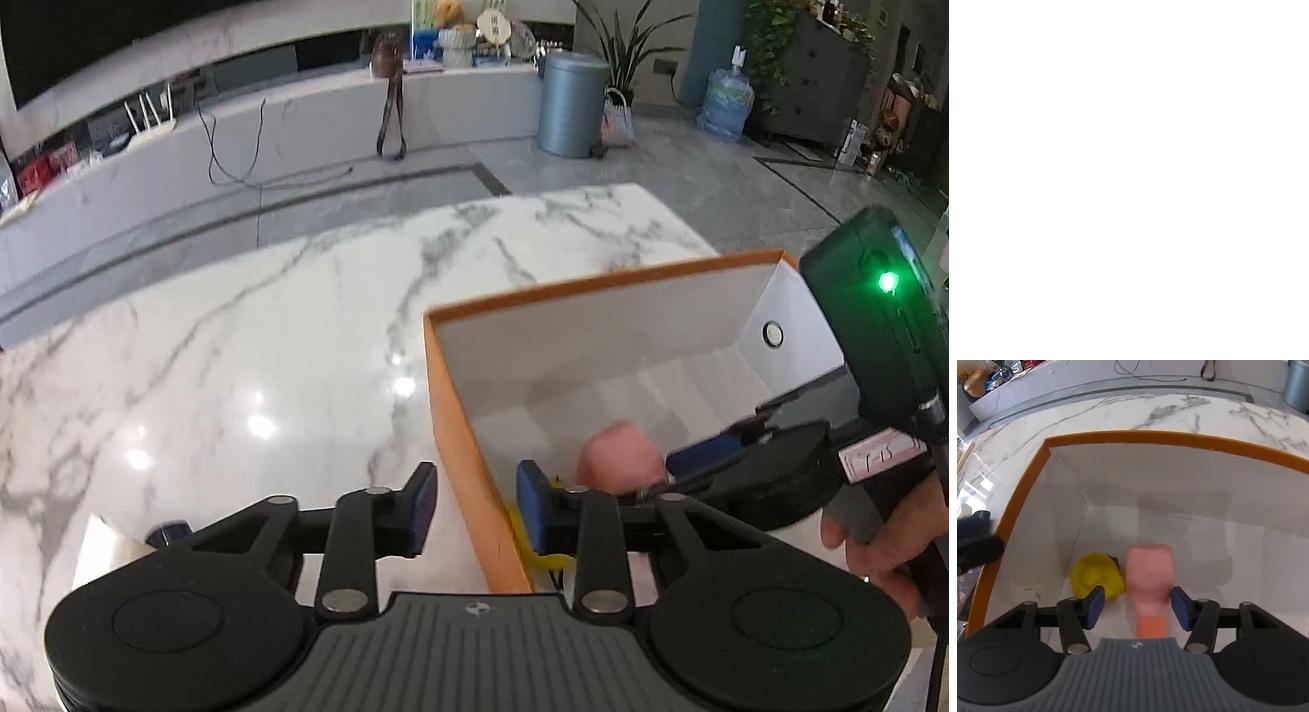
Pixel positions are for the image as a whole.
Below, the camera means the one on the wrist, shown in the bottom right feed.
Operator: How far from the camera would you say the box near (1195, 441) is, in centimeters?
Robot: 12.3 cm
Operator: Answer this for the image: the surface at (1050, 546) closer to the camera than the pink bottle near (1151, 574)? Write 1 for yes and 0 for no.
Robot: 0
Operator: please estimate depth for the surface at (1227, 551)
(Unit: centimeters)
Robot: 19.6 cm
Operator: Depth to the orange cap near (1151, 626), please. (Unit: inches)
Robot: 5.3 in
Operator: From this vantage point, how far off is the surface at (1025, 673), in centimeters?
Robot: 4.0 cm
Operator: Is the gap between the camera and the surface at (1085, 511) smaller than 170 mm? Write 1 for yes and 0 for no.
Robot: 0
